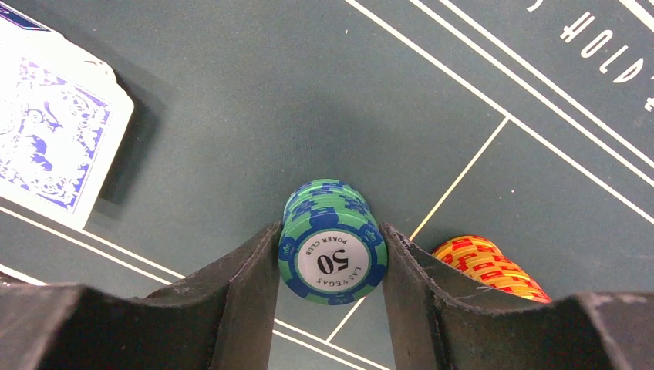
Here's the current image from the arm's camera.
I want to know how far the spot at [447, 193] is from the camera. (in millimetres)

approx. 157mm

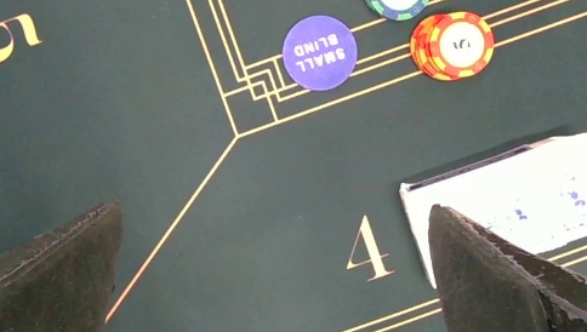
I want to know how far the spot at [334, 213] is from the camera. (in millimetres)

approx. 349mm

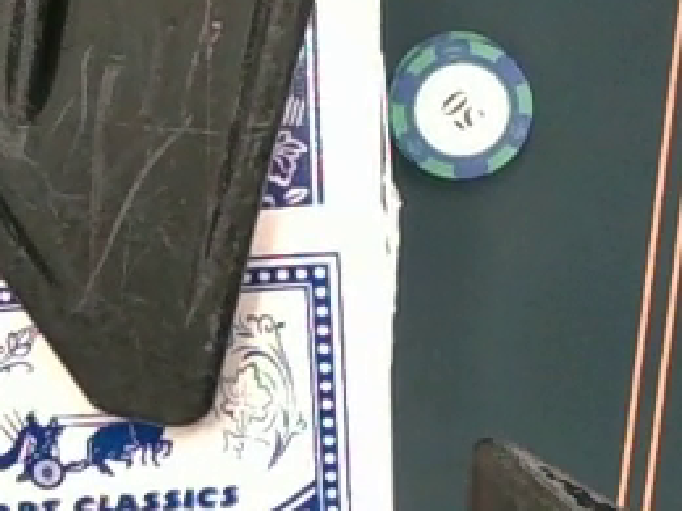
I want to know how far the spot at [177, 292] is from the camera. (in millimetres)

approx. 107mm

